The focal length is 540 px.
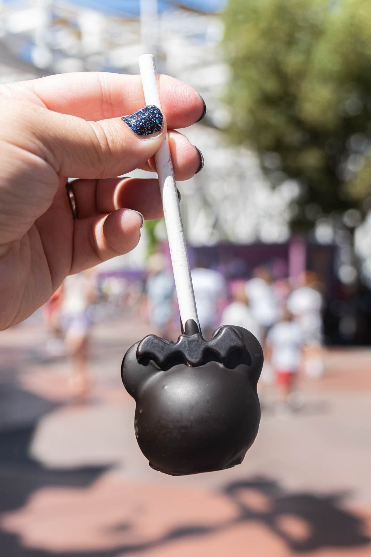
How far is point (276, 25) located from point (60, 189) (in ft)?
37.0

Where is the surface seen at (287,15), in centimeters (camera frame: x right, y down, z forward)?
(217, -556, 1144)

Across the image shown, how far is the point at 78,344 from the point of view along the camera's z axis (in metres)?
6.75

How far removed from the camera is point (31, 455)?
5.03m

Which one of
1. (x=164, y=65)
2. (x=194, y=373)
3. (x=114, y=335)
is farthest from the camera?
(x=164, y=65)

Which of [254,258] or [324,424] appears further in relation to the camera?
[254,258]

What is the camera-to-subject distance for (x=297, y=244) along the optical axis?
11.4m

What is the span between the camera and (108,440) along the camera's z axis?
5.38 metres

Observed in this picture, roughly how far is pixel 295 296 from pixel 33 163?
8.24m

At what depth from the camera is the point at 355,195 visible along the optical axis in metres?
11.4

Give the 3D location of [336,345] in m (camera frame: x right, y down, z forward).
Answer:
(3.43, 1.52, 12.30)

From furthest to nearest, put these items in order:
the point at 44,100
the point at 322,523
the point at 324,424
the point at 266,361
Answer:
the point at 266,361 > the point at 324,424 > the point at 322,523 > the point at 44,100

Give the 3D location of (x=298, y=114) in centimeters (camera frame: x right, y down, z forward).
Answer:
(247, -357, 1178)

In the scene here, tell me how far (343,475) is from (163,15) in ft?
73.7

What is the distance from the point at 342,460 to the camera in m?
4.80

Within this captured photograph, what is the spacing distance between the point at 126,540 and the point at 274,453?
187 centimetres

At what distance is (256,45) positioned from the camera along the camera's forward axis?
11578 mm

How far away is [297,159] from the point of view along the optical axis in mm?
12211

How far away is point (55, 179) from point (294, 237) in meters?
10.9

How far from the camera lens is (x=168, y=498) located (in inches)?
164

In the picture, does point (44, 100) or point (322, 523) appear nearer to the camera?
point (44, 100)

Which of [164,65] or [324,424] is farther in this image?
[164,65]

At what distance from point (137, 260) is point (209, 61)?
15.7 meters
